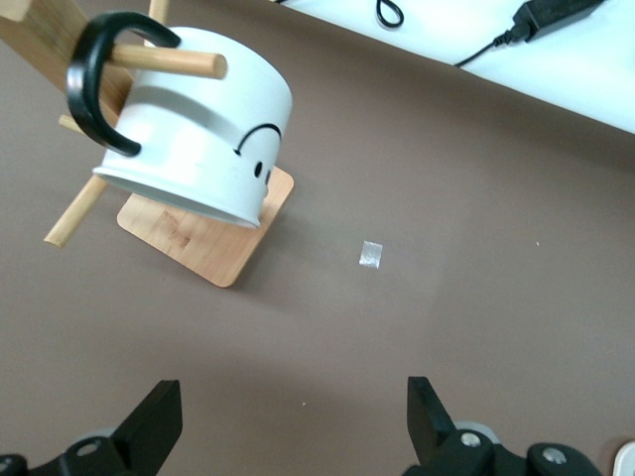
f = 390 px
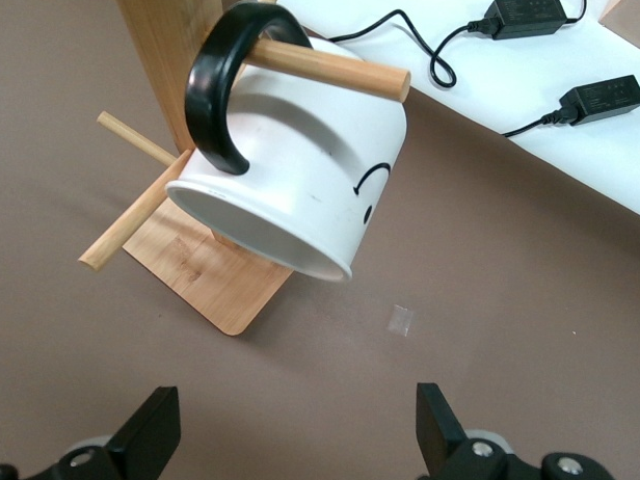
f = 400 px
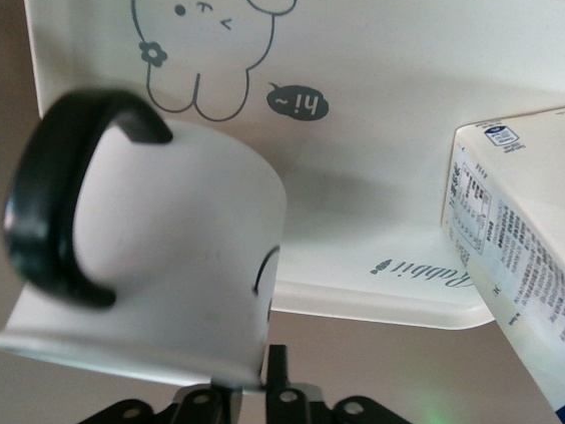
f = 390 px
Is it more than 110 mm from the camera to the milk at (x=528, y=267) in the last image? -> yes
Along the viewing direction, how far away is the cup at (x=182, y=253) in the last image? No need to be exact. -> approximately 114 mm
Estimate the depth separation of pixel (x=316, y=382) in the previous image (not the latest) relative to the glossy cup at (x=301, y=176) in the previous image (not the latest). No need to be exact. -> approximately 255 mm
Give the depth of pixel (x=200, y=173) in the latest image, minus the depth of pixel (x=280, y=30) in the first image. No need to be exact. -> -387 mm
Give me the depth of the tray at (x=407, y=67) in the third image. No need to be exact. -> approximately 164 mm
